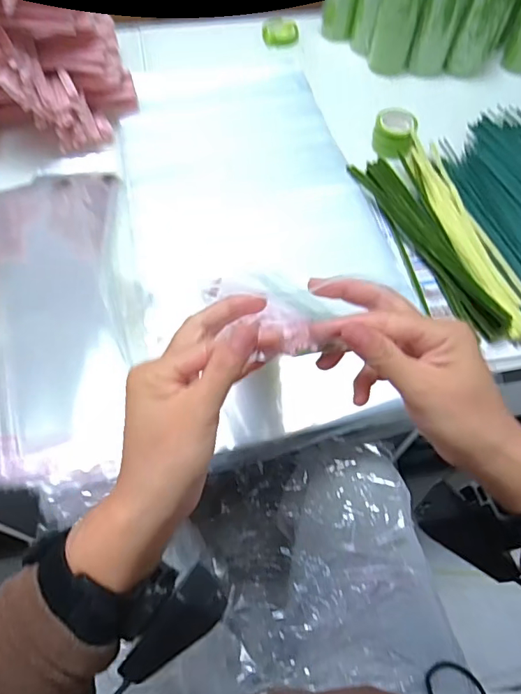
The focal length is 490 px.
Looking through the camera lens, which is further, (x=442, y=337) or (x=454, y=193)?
(x=454, y=193)

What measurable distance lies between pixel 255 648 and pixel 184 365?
1.308ft

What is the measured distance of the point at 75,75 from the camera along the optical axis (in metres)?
0.67

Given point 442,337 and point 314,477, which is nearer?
point 442,337

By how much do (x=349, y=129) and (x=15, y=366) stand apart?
647mm

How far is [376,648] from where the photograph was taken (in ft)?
1.57

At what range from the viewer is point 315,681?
48.3 cm

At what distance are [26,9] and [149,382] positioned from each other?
0.59 metres

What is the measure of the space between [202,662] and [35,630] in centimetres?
31.0

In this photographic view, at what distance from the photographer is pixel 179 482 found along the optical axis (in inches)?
9.72

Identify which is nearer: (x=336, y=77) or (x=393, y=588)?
(x=393, y=588)

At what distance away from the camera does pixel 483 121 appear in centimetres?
75.8

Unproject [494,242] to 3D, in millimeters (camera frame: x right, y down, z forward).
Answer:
(305, -136, 633)

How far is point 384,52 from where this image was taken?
81.4 cm

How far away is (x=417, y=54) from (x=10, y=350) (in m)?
0.79

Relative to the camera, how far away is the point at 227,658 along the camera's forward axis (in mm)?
496

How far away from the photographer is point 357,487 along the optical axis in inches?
21.51

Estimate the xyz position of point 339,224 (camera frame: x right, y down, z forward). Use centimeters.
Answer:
(10.5, -16.2, 64.4)

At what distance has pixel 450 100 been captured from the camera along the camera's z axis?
2.635 feet

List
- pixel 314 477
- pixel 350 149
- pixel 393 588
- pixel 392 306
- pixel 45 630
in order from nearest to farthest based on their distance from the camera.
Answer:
pixel 45 630 → pixel 392 306 → pixel 393 588 → pixel 314 477 → pixel 350 149

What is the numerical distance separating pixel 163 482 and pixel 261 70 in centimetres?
81.6

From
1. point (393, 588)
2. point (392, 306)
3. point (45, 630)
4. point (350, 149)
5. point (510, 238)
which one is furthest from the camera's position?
point (350, 149)

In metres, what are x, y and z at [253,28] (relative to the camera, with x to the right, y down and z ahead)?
(-0.012, -0.576, 0.879)
